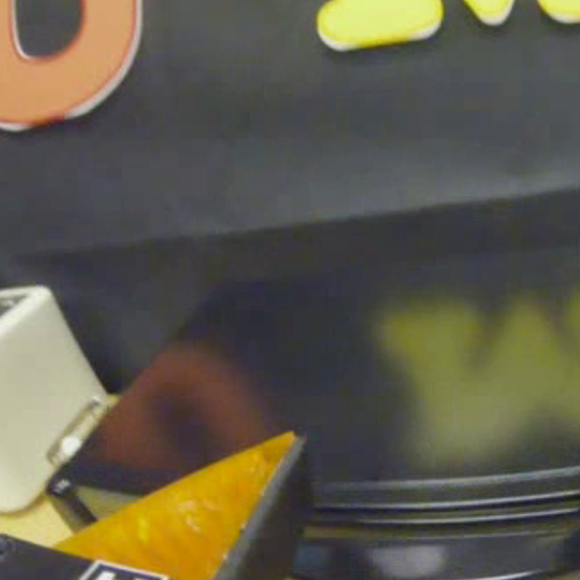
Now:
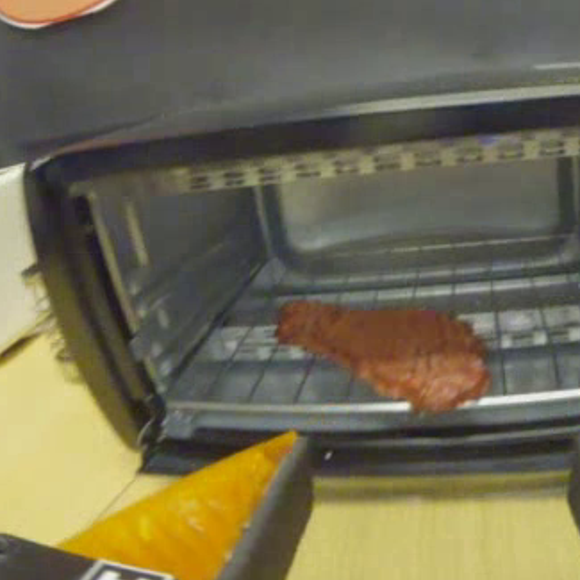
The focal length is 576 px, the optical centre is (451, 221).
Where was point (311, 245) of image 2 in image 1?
hidden
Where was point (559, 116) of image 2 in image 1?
out of view
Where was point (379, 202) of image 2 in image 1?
hidden
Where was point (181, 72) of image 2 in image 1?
[180, 186]
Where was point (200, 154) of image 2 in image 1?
hidden
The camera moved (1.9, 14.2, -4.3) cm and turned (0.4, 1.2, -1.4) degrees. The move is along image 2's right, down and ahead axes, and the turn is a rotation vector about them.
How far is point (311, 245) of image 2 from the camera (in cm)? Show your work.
In image 1: hidden, so can't triangulate
Depth by eye: about 43.3 cm
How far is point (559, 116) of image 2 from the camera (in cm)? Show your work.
In image 1: out of view, so can't triangulate
Depth by eye: about 19.0 cm
